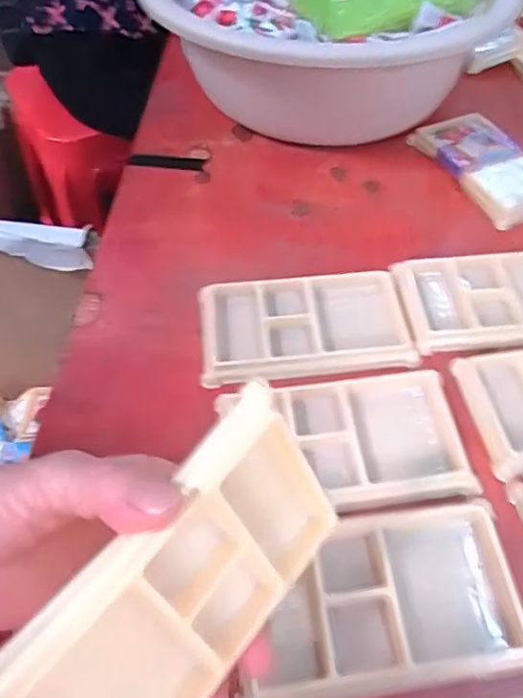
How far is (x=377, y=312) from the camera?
0.412 metres

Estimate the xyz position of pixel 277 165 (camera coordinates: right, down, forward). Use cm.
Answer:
(1.5, -16.6, 50.1)

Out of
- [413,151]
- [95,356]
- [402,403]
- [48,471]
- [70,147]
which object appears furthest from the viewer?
[70,147]

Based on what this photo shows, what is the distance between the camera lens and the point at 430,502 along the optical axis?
30.4 cm

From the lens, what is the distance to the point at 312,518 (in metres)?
0.230

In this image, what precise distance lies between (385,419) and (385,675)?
131 mm

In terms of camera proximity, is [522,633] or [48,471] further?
[522,633]

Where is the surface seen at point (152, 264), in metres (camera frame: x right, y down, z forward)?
(-0.081, -0.065, 0.427)

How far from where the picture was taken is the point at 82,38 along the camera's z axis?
842 mm

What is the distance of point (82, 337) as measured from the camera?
1.269 feet

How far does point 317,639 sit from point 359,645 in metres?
0.021

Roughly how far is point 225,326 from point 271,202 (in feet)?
0.427

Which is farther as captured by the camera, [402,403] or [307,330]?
[307,330]

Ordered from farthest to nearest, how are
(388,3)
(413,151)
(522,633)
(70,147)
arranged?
(70,147) > (413,151) > (388,3) > (522,633)

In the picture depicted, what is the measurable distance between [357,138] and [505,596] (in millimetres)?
389

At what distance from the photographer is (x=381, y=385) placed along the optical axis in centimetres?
34.2

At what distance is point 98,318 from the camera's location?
39.7 cm

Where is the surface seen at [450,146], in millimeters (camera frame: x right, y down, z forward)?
(166, -177, 472)

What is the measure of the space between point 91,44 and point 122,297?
0.639 meters

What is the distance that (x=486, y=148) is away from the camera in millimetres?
475

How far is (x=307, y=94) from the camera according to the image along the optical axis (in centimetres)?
43.9

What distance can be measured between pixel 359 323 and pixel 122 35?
65.0cm

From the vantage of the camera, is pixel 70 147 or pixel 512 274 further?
pixel 70 147
